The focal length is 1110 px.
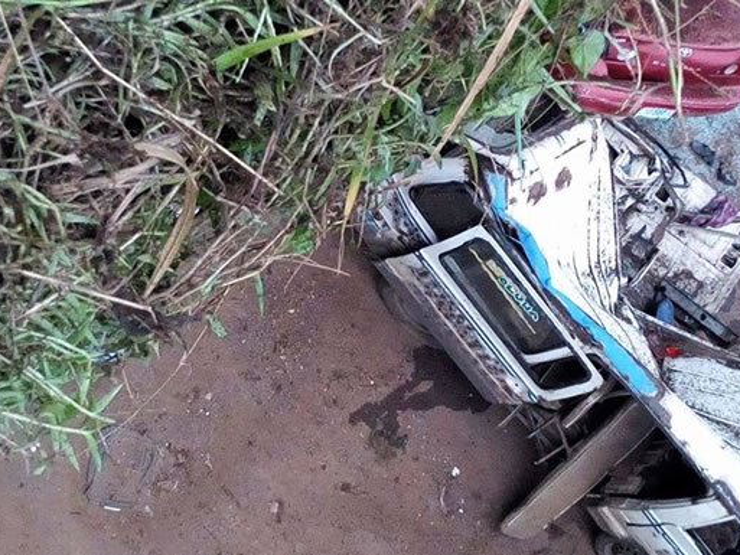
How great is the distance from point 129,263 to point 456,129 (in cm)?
92

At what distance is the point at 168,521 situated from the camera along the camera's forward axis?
4.74m

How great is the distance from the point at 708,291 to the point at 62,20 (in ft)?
13.2

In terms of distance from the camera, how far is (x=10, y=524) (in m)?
4.49

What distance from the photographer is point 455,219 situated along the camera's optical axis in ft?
14.4

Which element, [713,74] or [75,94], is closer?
[75,94]

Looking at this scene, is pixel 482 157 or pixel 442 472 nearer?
pixel 482 157

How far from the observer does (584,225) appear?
466cm

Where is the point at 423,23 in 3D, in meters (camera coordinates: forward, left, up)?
(2.53, -0.12, 0.58)

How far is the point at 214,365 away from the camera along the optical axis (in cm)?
489

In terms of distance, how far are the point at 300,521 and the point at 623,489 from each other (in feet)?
4.79

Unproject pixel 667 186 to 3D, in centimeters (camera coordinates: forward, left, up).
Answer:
(514, -138, 42)

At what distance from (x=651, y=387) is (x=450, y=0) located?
2304 millimetres

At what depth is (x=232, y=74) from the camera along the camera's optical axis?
2.49 m

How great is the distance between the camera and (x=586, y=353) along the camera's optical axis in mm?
4425

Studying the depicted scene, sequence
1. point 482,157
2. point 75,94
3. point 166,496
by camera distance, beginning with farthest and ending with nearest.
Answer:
point 166,496 → point 482,157 → point 75,94

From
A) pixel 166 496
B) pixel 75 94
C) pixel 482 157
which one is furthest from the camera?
pixel 166 496

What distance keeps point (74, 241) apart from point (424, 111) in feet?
3.09

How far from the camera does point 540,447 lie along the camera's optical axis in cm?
529

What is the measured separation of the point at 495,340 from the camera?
4651 mm

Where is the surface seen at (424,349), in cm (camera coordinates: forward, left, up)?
(531, -26, -34)

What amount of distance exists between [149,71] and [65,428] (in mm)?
1013

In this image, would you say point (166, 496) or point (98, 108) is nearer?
point (98, 108)
